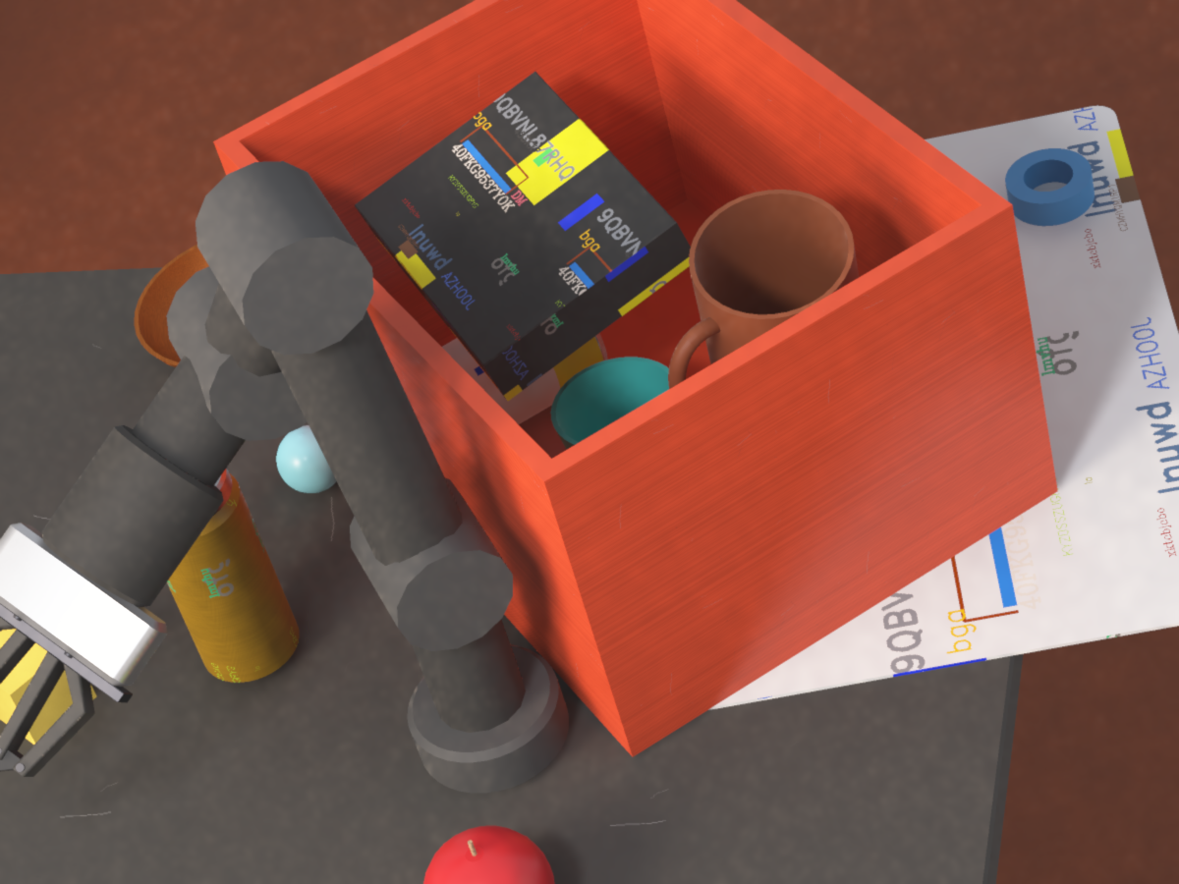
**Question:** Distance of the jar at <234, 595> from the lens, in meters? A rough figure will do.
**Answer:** 1.7 m.

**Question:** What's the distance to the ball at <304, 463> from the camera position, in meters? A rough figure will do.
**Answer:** It's about 1.9 m away.

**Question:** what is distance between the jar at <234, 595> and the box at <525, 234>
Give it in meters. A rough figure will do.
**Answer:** My estimate is 0.3 m.

